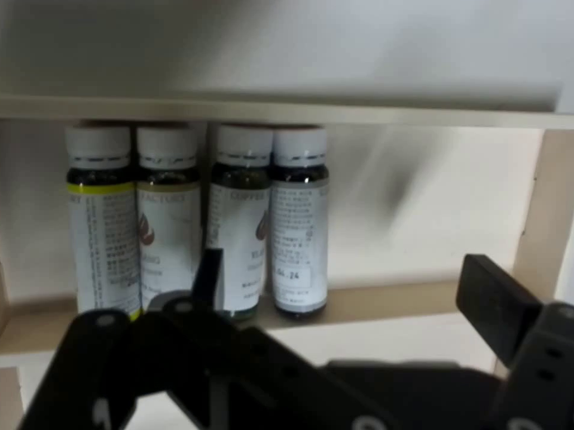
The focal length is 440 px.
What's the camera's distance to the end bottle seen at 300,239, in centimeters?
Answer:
17.3 centimeters
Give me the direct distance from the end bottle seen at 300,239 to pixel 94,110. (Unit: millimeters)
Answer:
87 millimeters
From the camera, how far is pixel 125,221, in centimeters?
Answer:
15.5 centimeters
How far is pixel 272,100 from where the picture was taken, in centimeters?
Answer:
17.7 centimeters
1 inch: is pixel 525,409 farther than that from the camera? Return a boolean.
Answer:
True
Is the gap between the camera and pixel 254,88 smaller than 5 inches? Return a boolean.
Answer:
False
